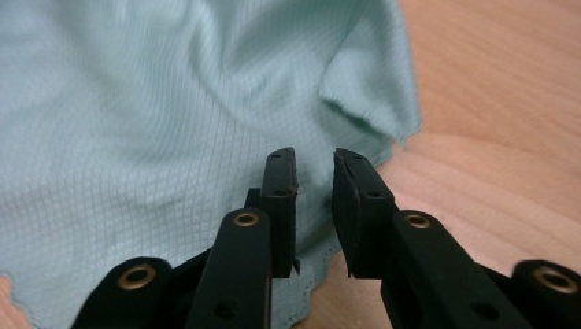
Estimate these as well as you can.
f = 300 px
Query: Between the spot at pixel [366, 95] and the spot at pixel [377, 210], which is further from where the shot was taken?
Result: The spot at pixel [366, 95]
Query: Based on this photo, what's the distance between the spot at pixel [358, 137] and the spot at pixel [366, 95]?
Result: About 2.1 centimeters
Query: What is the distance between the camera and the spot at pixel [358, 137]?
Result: About 12.4 centimeters
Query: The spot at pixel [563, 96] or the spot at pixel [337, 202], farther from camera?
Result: The spot at pixel [563, 96]
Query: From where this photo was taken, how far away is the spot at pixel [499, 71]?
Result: About 14.7 centimeters
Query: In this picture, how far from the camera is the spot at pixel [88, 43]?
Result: About 14.4 centimeters
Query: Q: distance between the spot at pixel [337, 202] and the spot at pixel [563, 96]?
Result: About 13.5 centimeters
